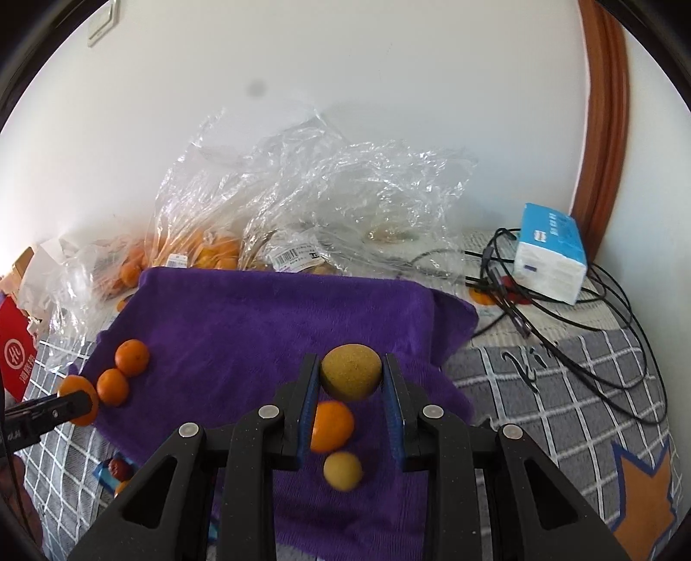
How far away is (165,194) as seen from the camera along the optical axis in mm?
297

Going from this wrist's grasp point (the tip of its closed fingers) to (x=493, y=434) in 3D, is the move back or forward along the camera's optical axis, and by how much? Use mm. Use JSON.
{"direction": "back", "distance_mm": 64}

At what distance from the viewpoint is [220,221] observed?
1.053 ft

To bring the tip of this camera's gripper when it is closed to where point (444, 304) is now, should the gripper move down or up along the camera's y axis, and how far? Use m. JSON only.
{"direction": "up", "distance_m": 0.027}

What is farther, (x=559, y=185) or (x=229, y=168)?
(x=559, y=185)

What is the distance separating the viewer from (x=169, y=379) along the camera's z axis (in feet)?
0.66

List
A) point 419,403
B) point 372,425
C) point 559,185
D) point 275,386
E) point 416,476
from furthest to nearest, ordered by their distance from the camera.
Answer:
1. point 559,185
2. point 275,386
3. point 372,425
4. point 416,476
5. point 419,403

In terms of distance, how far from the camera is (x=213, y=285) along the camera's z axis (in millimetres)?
265

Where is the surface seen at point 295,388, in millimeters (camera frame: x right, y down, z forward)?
(-19, 33, 87)

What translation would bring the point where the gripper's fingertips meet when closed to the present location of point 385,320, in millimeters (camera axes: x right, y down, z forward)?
(29, -14, 98)

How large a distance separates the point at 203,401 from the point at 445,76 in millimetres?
443

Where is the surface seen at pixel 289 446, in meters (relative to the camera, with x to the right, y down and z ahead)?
(-0.017, 0.042, 0.064)

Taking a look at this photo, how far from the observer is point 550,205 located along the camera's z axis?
1.090 ft

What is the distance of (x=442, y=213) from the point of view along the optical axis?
0.28 metres

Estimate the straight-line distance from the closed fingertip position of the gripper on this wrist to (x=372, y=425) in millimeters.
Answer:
69

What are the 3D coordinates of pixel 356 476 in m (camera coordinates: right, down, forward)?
(0.004, 0.107, 0.130)

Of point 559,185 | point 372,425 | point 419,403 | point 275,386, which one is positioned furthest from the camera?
point 559,185

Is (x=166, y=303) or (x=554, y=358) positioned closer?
(x=554, y=358)

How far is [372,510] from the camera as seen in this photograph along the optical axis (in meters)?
0.12

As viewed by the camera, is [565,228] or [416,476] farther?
[565,228]

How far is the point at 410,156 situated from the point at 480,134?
158 mm

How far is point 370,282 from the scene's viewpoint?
0.23m

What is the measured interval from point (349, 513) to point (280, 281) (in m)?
0.21

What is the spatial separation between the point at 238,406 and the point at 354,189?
242 mm

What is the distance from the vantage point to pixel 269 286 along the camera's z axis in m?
0.25

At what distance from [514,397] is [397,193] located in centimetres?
22.7

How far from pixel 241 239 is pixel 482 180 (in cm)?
34.5
